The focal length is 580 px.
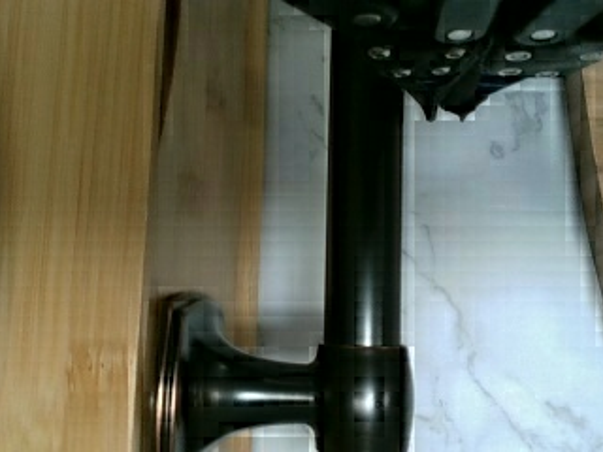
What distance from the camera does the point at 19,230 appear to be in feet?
0.371

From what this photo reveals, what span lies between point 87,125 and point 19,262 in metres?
0.029

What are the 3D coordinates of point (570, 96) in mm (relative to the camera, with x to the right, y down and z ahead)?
(107, -51, 227)

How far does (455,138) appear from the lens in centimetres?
23.6

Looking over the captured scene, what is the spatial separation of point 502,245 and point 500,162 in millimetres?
34

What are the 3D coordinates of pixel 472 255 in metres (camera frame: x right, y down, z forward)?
(0.068, 0.012, 0.231)

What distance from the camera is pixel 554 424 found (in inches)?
8.68

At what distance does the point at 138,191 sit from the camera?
11.1cm

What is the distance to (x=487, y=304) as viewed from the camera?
8.98 inches

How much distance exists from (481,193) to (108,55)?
16.3 centimetres

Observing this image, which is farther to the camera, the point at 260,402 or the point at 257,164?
the point at 257,164

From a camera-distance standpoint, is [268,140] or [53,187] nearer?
[53,187]

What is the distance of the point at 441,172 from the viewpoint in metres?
0.235

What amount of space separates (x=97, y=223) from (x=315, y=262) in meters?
0.132

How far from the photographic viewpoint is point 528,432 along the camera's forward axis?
22.2cm

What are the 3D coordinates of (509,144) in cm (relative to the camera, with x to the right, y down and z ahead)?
(8.5, -3.3, 23.3)

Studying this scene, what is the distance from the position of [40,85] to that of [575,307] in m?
0.200

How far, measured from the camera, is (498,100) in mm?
236

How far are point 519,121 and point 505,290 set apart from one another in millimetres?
69

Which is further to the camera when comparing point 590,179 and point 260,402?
point 590,179

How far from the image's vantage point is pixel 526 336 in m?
0.225
